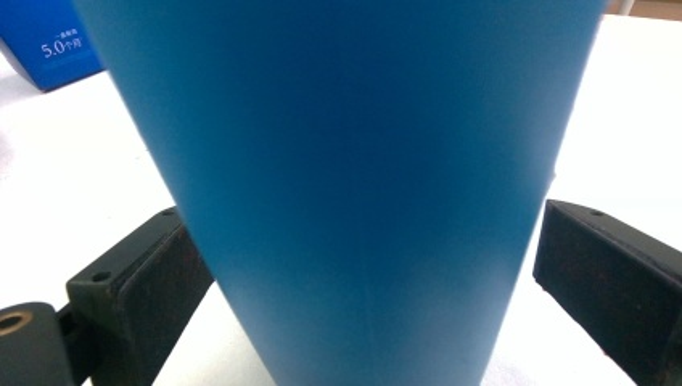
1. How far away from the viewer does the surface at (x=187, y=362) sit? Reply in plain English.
Approximately 121 millimeters.
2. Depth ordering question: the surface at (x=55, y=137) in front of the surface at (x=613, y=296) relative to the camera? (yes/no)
No
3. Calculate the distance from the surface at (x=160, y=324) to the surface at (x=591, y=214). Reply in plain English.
I'd say 96 millimeters.
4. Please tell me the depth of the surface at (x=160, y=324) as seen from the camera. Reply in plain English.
67 millimeters.
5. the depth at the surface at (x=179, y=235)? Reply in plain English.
About 75 millimeters.
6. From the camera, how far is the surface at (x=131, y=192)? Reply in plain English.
197 millimeters.
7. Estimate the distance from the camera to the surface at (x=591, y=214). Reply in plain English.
Around 80 millimeters.
